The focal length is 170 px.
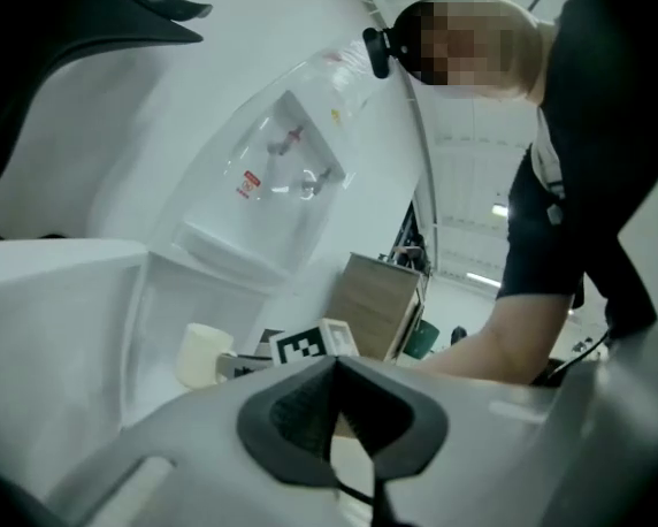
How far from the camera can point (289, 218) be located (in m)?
0.346

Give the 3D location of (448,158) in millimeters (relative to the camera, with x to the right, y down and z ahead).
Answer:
(1759, -1583, 2069)

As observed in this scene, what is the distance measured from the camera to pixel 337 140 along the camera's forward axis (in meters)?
0.348

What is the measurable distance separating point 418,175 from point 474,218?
5.798 ft

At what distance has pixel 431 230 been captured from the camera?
3648 mm

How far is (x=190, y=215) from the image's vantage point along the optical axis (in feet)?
0.639

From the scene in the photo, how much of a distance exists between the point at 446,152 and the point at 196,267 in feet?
9.166

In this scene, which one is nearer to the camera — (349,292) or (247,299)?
(247,299)

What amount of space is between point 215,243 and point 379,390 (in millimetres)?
240

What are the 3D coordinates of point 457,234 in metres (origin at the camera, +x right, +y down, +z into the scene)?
(2.904, -0.691, 3.405)

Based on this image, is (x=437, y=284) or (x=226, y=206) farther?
(x=437, y=284)

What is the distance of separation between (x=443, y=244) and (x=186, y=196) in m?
5.088

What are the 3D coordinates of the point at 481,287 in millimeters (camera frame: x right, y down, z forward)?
(4519, 656, 4142)

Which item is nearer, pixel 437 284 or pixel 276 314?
pixel 276 314

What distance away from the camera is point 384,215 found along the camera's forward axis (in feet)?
5.294

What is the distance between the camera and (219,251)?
215mm

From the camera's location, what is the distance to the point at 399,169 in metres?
1.630

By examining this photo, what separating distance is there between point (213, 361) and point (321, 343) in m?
0.184

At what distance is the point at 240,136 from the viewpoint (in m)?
0.213

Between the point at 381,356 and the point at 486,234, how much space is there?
11.866ft

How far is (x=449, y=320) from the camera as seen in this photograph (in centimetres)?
443.3

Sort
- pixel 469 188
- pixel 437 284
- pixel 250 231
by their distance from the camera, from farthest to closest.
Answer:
pixel 437 284
pixel 469 188
pixel 250 231

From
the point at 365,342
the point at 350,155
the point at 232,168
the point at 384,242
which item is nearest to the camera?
the point at 232,168
